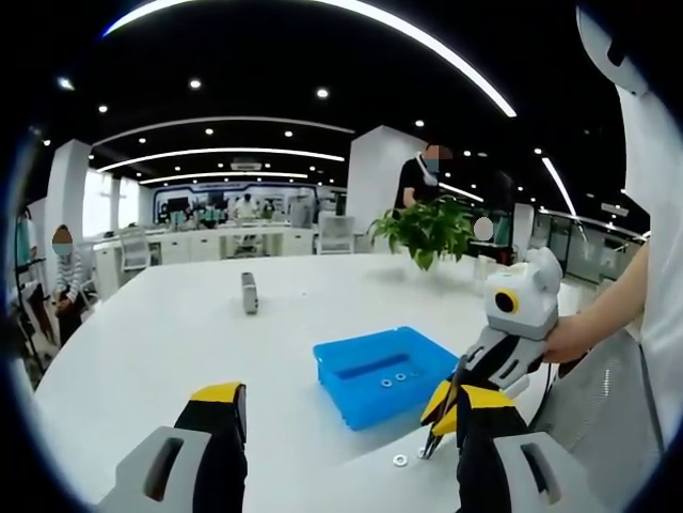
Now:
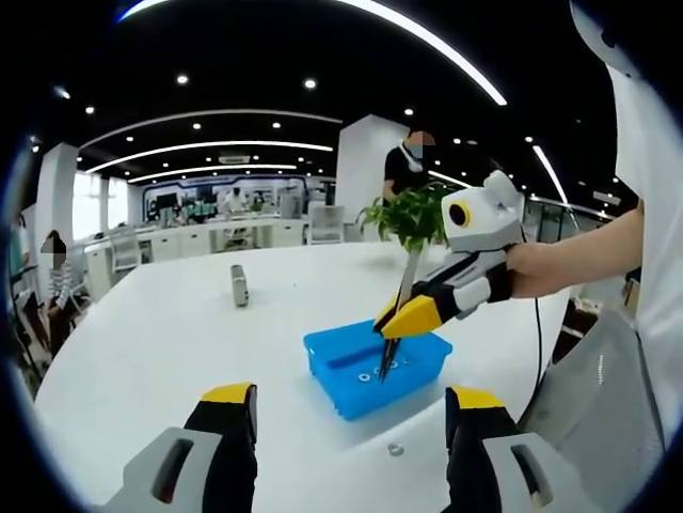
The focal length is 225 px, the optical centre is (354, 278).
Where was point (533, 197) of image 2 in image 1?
[542, 209]
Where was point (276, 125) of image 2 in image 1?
[288, 134]
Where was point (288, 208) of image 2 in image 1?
[299, 217]
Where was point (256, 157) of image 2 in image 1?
[268, 165]
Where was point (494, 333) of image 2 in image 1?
hidden
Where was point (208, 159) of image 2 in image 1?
[220, 165]
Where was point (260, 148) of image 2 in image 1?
[272, 155]
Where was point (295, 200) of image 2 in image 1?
[305, 209]
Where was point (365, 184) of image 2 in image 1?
[376, 195]
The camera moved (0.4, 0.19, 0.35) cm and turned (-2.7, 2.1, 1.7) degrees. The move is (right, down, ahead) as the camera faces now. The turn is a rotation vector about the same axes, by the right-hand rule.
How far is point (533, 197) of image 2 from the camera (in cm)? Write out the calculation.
In image 1: (542, 209)
Lens distortion: too large to triangulate
Depth ≈ 395.8 cm
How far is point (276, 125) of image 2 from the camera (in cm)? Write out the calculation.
In image 1: (288, 134)
Lens distortion: too large to triangulate
Depth ≈ 330.4 cm
